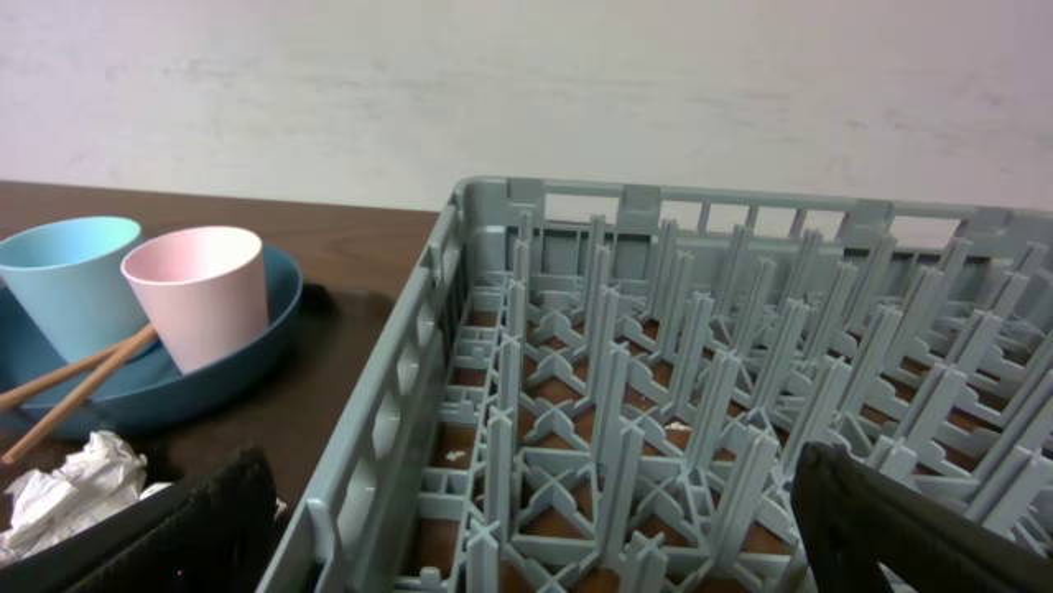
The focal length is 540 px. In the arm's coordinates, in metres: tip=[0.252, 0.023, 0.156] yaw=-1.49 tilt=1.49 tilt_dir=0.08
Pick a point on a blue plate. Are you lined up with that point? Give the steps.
Blue plate: pixel (152, 396)
Where the gripper would land if lowered straight down: below the image
Error right in the image ≈ -0.196 m
Error up in the image ≈ 0.152 m
Image right, in the arm's axes = (cos(yaw), sin(yaw)) = (cos(-1.49), sin(-1.49)) = (0.081, -0.997)
Image up, in the arm's axes = (-sin(yaw), cos(yaw)) = (0.997, 0.081)
Move = error right * image right + error up * image up = -0.196 * (0.081, -0.997) + 0.152 * (0.997, 0.081) = (0.136, 0.208) m
New position = tip + move = (0.252, 0.023) + (0.136, 0.208) = (0.388, 0.231) m
Length of the move = sqrt(0.136^2 + 0.208^2) = 0.249 m
Lined up (within 0.02 m)? 0.249 >= 0.02, so no
